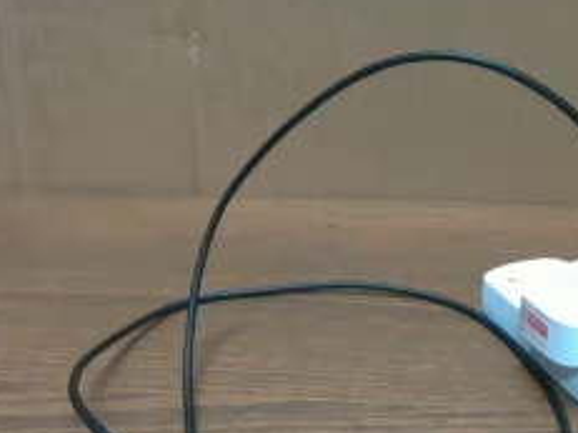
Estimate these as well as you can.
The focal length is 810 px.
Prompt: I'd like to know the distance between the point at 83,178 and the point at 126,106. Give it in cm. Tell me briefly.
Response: approx 7.5 cm

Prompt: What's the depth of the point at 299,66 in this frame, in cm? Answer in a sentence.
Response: It's roughly 60.5 cm from the lens.

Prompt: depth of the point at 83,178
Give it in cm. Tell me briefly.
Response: Looks like 67.4 cm.

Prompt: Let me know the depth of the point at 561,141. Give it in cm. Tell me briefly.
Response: Approximately 59.1 cm.

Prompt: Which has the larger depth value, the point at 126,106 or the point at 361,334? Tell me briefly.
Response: Probably the point at 126,106.

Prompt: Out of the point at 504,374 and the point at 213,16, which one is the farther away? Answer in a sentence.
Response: The point at 213,16 is more distant.

